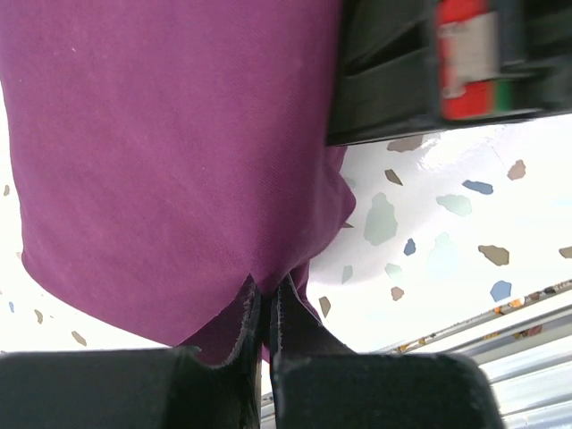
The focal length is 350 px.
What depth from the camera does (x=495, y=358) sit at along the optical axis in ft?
0.754

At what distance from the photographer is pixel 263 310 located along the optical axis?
10.2 centimetres

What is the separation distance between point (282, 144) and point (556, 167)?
153mm

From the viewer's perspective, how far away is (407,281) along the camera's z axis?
22.6cm

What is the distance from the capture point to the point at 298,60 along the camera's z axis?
4.30 inches

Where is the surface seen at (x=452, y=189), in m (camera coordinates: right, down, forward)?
(0.091, -0.016, 0.196)

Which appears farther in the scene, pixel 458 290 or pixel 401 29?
pixel 458 290

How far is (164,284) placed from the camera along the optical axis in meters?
0.206

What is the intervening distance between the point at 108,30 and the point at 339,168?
13.5cm

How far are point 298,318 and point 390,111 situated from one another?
63 millimetres

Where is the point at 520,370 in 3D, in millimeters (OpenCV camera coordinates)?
(151, 101, 227)

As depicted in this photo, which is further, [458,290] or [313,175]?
[458,290]

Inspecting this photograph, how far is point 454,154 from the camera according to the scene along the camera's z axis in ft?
0.620

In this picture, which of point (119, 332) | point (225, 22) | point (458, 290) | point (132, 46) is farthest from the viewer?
point (119, 332)

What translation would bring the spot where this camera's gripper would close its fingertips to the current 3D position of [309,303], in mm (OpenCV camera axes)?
(21, 37, 101)

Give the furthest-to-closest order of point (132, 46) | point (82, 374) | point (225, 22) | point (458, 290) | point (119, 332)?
1. point (119, 332)
2. point (458, 290)
3. point (132, 46)
4. point (225, 22)
5. point (82, 374)

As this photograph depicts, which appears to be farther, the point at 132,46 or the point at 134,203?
the point at 134,203

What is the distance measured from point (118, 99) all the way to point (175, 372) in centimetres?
18.5

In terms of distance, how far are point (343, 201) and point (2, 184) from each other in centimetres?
28.6

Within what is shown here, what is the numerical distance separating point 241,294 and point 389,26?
90 millimetres

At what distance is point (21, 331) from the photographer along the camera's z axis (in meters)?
0.364

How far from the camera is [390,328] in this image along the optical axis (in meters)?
0.243

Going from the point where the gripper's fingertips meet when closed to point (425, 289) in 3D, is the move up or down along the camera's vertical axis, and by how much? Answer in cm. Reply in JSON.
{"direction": "down", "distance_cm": 2.2}

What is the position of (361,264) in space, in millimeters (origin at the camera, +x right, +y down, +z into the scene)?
(46, 31, 229)

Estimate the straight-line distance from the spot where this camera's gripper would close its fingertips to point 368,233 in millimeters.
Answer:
93

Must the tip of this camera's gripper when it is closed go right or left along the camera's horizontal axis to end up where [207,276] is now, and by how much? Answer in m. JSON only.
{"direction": "left", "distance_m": 0.038}

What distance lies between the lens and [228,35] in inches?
4.55
